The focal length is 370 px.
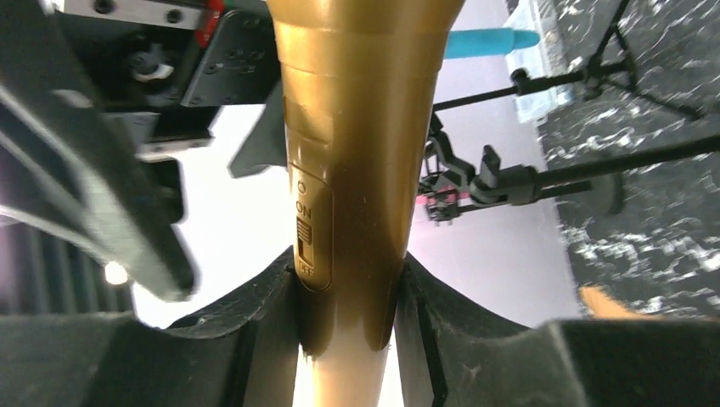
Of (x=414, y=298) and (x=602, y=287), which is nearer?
(x=414, y=298)

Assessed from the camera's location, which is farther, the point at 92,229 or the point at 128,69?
the point at 128,69

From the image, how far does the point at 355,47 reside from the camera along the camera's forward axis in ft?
0.209

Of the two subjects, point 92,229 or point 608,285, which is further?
point 608,285

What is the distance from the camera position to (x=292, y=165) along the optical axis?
8.6cm

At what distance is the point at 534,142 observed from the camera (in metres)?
0.787

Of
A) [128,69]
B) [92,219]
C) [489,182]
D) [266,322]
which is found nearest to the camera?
[266,322]

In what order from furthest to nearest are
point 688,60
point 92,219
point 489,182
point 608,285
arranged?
point 608,285
point 688,60
point 489,182
point 92,219

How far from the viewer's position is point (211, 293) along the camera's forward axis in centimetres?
77.0

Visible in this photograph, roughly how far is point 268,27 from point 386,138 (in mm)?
90

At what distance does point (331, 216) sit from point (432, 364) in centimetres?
3.8

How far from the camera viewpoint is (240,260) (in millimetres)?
767

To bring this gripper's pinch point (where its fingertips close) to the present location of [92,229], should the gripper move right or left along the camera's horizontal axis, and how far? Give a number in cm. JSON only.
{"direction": "left", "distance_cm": 7.0}

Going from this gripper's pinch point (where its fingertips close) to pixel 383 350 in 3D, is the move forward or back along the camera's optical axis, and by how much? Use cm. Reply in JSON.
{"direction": "back", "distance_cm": 3.3}

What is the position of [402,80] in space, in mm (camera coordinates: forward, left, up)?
(68, -9, 23)

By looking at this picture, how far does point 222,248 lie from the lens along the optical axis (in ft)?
2.527

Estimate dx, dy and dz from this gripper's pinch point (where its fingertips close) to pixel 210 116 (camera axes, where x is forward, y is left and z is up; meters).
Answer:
(0.040, 0.072, 0.065)

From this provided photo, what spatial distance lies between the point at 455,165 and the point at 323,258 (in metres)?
0.168

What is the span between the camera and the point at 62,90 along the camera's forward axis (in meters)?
0.086

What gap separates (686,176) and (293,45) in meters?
0.550

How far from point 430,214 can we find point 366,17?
624 mm

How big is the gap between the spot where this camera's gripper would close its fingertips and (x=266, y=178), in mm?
646

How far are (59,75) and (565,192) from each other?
0.662 m

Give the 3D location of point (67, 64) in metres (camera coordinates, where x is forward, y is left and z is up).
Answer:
(0.086, 0.068, 0.034)

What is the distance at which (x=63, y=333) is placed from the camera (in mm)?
33

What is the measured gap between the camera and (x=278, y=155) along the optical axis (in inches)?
6.74

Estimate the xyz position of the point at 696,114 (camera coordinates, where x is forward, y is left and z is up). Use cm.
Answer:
(40.4, -38.3, 10.3)
